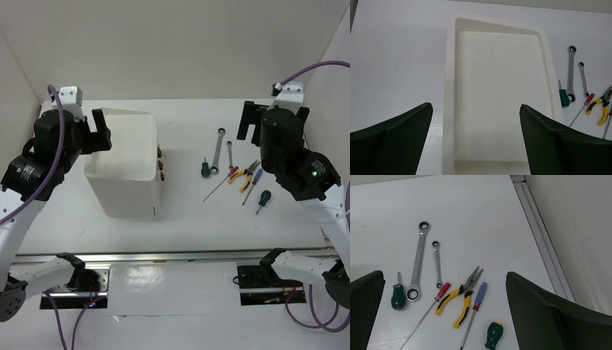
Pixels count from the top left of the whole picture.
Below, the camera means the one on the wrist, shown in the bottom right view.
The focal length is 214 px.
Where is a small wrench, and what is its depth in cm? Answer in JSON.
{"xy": [436, 262], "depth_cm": 57.3}
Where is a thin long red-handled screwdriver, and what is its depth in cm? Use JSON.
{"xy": [421, 320], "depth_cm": 50.8}
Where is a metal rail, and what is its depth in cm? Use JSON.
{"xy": [542, 236], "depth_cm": 62.9}
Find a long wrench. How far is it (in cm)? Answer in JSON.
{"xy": [418, 258], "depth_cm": 57.6}
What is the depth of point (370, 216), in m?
0.64
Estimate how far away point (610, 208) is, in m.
0.43
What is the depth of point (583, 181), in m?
0.49
